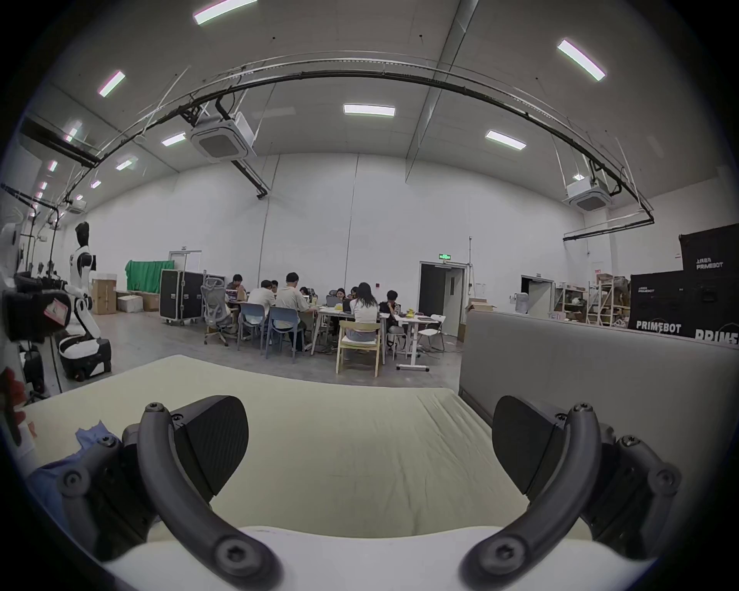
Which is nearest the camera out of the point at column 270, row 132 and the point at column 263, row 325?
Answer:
the point at column 263, row 325
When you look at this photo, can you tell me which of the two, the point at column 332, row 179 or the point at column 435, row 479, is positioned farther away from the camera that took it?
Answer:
the point at column 332, row 179
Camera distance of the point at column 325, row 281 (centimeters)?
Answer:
roughly 597cm
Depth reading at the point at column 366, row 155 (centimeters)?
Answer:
roughly 600cm
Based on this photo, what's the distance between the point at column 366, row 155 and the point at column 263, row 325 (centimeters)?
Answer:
roughly 585cm
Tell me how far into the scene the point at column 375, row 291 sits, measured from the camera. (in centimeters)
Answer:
roughly 604cm
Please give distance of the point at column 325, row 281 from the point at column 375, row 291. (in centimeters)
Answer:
roughly 139cm
